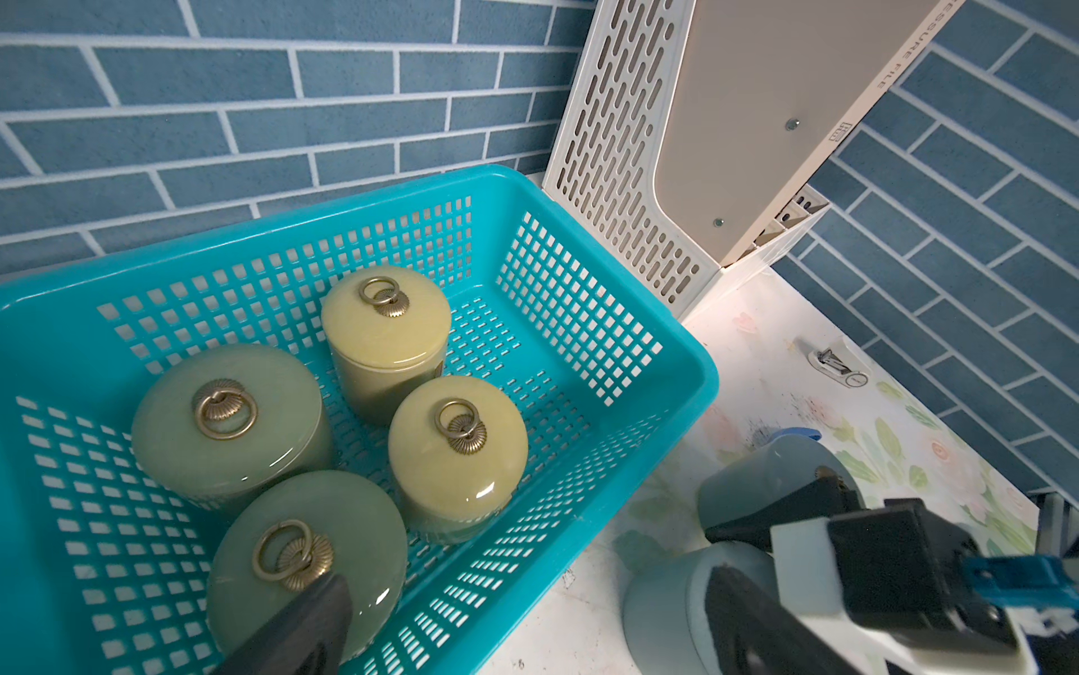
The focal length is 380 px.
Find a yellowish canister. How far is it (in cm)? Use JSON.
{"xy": [388, 319], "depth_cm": 24.0}
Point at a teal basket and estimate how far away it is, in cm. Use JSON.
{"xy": [563, 331], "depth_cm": 35.9}
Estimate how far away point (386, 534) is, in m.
0.18
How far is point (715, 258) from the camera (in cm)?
38.6
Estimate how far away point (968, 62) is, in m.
0.41
